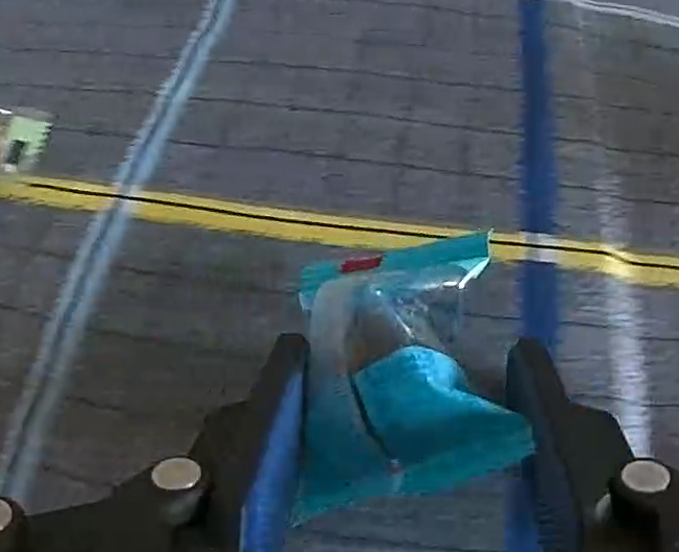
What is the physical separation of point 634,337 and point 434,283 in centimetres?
5.2

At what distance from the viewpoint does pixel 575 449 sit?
3.37 inches

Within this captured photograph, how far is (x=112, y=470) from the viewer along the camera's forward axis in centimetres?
12.1

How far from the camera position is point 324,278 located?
0.125 m

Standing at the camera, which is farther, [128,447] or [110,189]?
[110,189]

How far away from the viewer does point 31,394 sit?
12.9 centimetres

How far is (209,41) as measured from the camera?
0.190m

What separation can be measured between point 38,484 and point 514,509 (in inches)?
3.75

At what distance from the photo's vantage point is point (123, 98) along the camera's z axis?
0.583 ft

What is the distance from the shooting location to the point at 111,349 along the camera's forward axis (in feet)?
0.444

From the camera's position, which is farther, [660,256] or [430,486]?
[660,256]

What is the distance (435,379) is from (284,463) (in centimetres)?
2.8

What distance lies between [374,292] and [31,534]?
70mm

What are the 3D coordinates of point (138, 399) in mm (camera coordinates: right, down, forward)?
(-42, 27, 129)

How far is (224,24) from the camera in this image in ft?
0.640

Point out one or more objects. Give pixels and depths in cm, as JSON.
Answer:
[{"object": "tablecloth", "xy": [421, 47], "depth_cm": 18.5}]

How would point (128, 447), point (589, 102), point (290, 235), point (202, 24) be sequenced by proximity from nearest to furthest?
1. point (128, 447)
2. point (290, 235)
3. point (589, 102)
4. point (202, 24)

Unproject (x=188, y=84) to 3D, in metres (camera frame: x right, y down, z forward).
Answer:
(-0.046, -0.055, 0.180)
